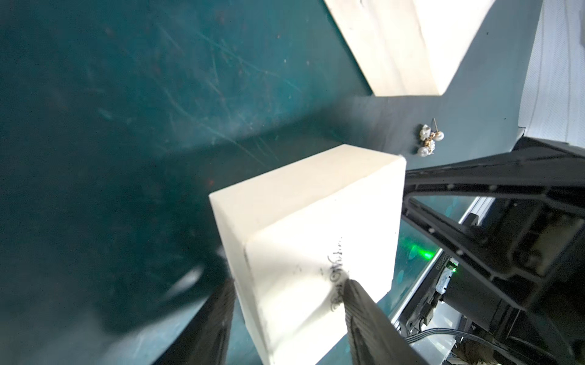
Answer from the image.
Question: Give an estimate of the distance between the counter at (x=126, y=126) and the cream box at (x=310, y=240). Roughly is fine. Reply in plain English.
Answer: Roughly 68 mm in a straight line.

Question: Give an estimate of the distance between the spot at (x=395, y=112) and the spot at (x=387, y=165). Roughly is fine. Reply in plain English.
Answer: Roughly 65 mm in a straight line.

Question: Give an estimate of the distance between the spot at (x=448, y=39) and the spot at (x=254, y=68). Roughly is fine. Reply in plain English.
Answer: Roughly 73 mm in a straight line.

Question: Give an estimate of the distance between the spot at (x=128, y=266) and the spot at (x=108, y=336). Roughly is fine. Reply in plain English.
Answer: Roughly 27 mm in a straight line.

